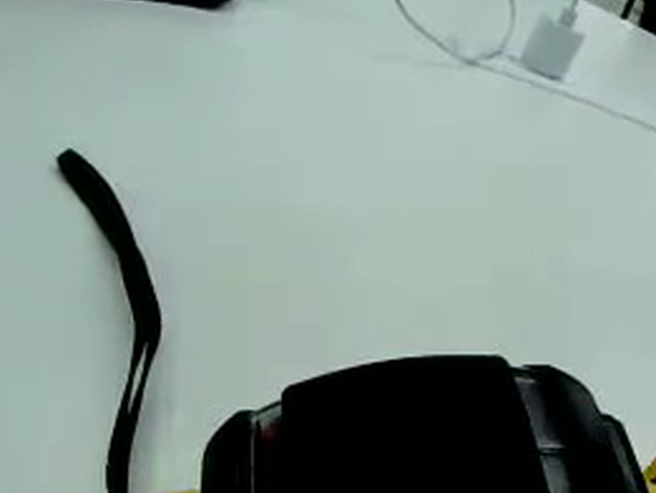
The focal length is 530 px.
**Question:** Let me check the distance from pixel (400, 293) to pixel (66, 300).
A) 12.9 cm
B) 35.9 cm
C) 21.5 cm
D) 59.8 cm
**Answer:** A

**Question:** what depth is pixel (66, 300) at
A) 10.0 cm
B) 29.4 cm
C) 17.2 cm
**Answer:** C

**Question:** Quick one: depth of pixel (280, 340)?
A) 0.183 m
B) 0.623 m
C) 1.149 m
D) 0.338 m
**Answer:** A

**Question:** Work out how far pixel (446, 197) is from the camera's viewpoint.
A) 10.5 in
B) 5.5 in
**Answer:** A

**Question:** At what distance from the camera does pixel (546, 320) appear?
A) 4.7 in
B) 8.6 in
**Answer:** B

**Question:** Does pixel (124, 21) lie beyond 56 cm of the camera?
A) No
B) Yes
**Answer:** A

